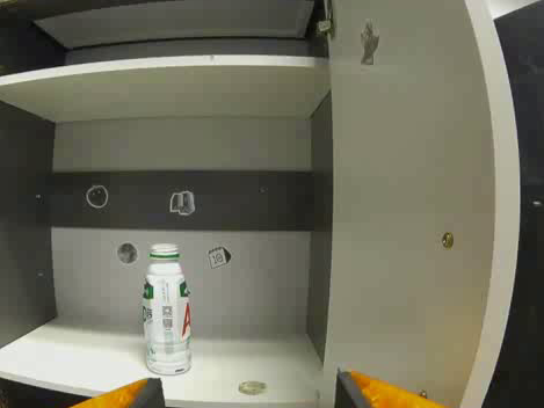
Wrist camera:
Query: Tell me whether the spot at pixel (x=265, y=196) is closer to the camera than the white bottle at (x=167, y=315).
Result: no
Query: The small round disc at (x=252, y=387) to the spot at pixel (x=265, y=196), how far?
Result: 40.4 cm
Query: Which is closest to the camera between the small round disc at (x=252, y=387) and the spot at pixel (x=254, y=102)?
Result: the small round disc at (x=252, y=387)
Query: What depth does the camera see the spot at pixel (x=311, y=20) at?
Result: 57.9 cm
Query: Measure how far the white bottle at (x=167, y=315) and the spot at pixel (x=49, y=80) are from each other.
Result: 39.4 cm
